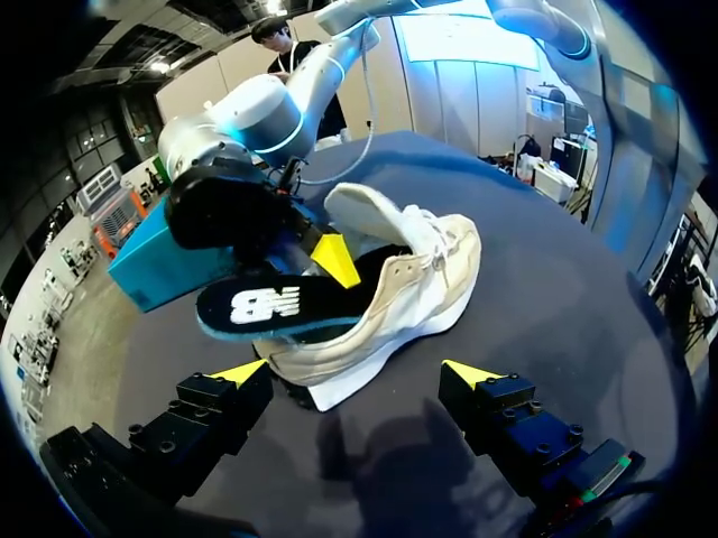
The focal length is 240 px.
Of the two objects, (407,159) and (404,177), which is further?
(407,159)

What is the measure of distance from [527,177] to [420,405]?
259.5 centimetres

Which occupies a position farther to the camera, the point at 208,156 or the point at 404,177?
the point at 404,177

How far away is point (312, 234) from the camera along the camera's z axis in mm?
167

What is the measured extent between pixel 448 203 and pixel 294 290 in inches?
14.53

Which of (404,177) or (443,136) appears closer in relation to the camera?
(404,177)

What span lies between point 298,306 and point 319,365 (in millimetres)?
56

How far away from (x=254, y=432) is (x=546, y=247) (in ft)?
1.544

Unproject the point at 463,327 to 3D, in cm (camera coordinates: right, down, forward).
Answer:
(11.8, 5.9, 23.8)

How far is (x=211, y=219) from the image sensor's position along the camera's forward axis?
15.5 cm

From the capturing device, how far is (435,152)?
627mm

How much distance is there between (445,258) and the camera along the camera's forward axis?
21.8cm

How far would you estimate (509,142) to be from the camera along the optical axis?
2053mm

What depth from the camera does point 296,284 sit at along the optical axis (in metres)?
0.155

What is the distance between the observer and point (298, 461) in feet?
0.553

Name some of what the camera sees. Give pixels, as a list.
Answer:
- blue shoebox [147,258]
- cream lace-up shoe [415,291]

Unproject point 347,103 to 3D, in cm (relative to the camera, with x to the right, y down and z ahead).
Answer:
(-8.3, -146.0, 164.2)

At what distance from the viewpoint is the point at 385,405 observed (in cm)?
19.9
